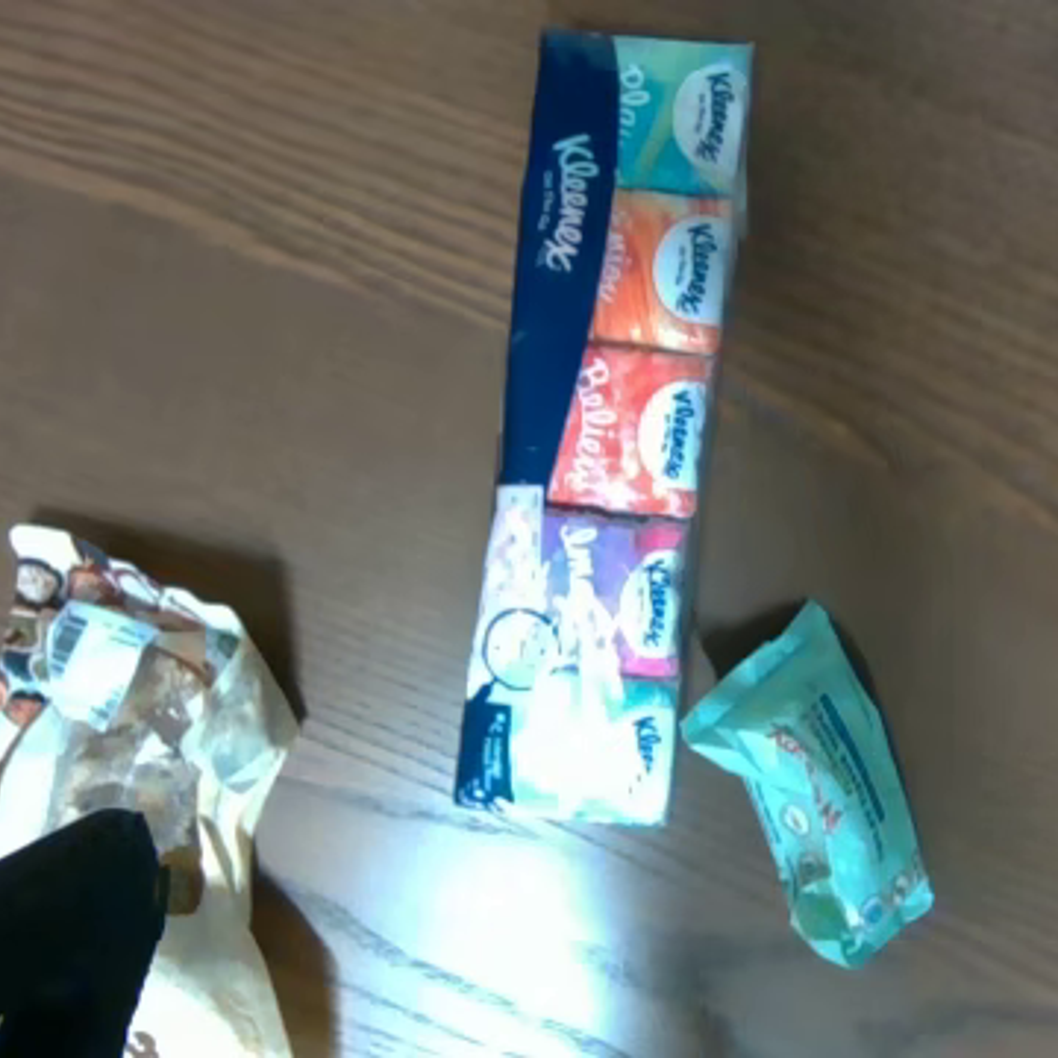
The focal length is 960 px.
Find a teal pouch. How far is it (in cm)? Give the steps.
Pixel: (786, 724)
Edges: (747, 663), (901, 927)
Span in pixels = √((901 - 747)² + (927 - 663)²) = 306 px
Physical span ≈ 11.4 cm
Depth = focal length × physical span / span in pixels = 960 × 11.4 / 306 = 35.8 cm
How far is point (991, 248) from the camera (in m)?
0.380
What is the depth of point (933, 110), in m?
0.379
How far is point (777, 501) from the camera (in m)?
0.381
